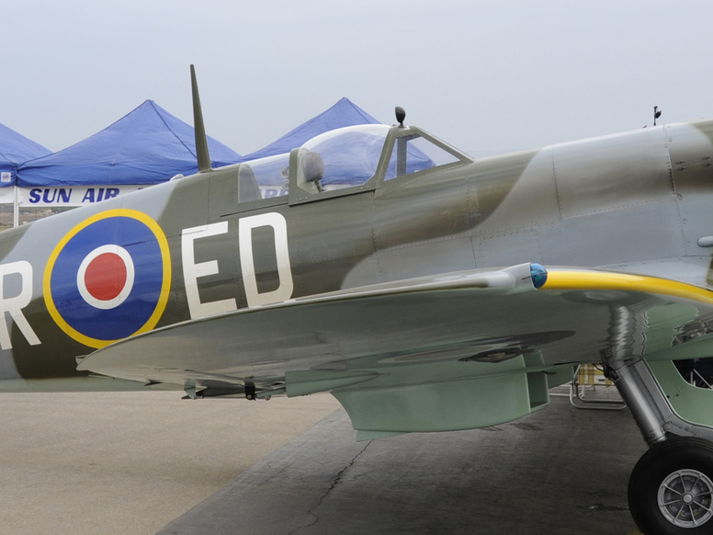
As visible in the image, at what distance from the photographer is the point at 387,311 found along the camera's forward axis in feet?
10.7

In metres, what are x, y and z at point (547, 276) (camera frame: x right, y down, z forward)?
(0.62, 0.03, 3.10)

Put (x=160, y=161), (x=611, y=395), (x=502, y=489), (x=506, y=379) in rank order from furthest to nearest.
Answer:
(x=160, y=161), (x=611, y=395), (x=502, y=489), (x=506, y=379)

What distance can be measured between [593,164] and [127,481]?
3.41 meters

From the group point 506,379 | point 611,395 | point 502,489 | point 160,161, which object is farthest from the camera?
point 160,161

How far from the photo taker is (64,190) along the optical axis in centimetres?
1334

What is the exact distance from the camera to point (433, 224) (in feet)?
15.2

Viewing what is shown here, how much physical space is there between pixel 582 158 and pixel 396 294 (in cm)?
192

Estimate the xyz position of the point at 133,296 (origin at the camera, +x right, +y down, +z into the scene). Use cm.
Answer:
(-117, 15, 518)

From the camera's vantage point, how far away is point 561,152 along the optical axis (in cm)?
467

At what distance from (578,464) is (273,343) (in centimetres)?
310

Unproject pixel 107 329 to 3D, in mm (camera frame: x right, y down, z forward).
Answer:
(-1336, 331, 5273)

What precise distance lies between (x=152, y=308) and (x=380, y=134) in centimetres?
151

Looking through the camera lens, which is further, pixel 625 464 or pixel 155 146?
pixel 155 146

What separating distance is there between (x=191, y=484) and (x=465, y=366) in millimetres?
2272

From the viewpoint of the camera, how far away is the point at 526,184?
458 centimetres

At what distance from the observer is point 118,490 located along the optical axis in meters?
5.76

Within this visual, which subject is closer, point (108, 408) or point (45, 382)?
point (45, 382)

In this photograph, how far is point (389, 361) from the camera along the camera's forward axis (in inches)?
158

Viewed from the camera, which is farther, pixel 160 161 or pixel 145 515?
pixel 160 161

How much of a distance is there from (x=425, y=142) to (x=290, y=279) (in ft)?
3.28

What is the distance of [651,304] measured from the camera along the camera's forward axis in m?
3.60

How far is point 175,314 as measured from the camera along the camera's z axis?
200 inches
